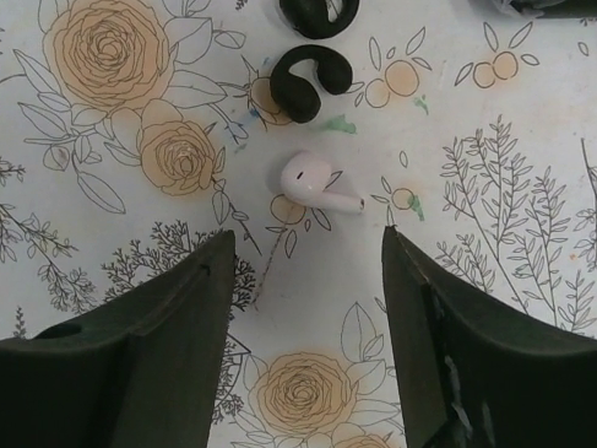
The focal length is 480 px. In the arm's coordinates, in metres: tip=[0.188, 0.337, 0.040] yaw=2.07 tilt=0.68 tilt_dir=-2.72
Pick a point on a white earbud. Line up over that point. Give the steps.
White earbud: at (305, 174)
Where the gripper would land: (305, 218)
Gap right in the picture ≈ 0.000 m
Gap up in the picture ≈ 0.016 m
Picture right, in the arm's axes = (cos(yaw), sin(yaw)) = (cos(2.07), sin(2.07)) = (-0.479, 0.878)
Picture up, in the arm's axes = (-sin(yaw), cos(yaw)) = (-0.878, -0.479)
Move = gap right × picture right + gap up × picture up = 0.000 × (-0.479, 0.878) + 0.016 × (-0.878, -0.479) = (-0.014, -0.008) m
Goal = tip + move = (0.188, 0.337) + (-0.014, -0.008) = (0.174, 0.329) m
Length of the move = √((-0.014)² + (-0.008)²) = 0.016 m
Lined up already (within 0.02 m)? 0.016 < 0.02, so yes
